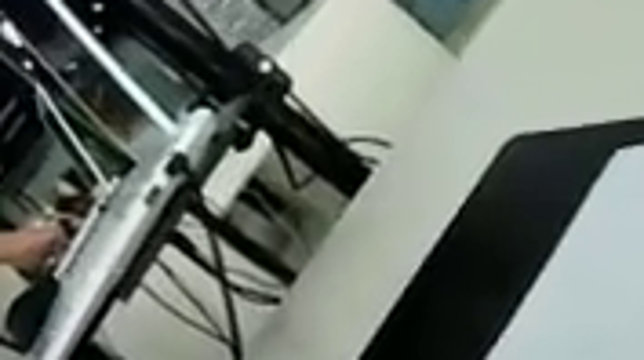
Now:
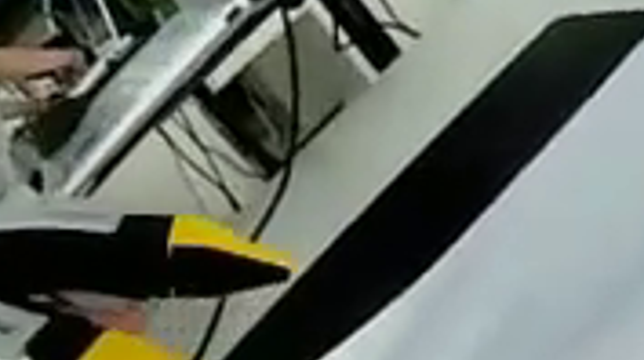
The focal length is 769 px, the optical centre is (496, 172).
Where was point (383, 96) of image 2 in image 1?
[349, 238]
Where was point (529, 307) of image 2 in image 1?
out of view
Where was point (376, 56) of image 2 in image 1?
[344, 182]
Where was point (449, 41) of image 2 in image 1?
[407, 171]
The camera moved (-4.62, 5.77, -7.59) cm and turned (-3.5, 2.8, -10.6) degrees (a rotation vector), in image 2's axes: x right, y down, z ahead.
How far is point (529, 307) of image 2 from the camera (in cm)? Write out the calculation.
Match in image 1: out of view, so can't triangulate
Depth ≈ 28.2 cm
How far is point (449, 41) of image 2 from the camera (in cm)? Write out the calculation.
Match in image 1: (407, 171)
Lens distortion: small
With the camera's turn undone = (407, 171) rotated by (3.5, -2.8, 10.6) degrees = (375, 104)
Disparity in x = 375 - 449 = -74 px
Pixels from centre = 375 - 496 = -121 px
Depth = (focal length * move right - pixels from centre * move ahead) / disparity = (769 * (-4.62) - (-121) * (-7.59)) / (-74) = (-3552.78 - 918.39) / (-74) = -4471.17 / (-74) = 60.4 cm
